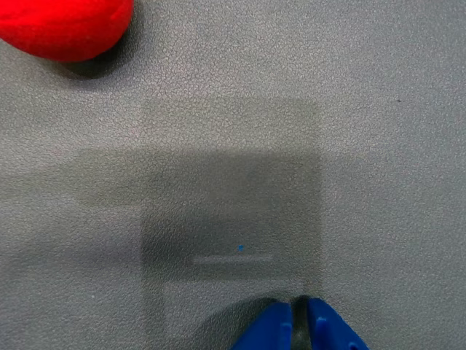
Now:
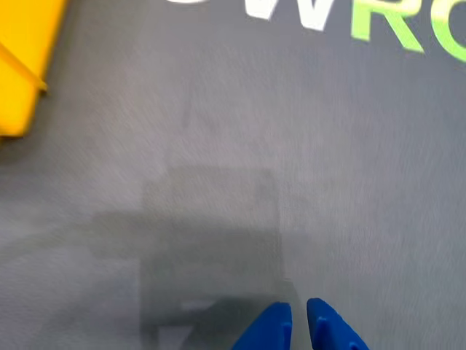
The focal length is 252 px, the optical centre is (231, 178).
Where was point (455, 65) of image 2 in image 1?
out of view
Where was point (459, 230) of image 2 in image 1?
out of view
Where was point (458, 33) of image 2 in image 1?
out of view
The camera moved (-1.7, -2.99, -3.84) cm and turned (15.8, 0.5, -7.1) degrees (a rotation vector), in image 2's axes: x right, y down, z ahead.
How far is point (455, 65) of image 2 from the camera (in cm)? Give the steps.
In image 1: out of view, so can't triangulate
Estimated depth ≈ 17.2 cm
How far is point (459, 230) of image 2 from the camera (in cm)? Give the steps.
In image 1: out of view, so can't triangulate
Estimated depth ≈ 14.7 cm
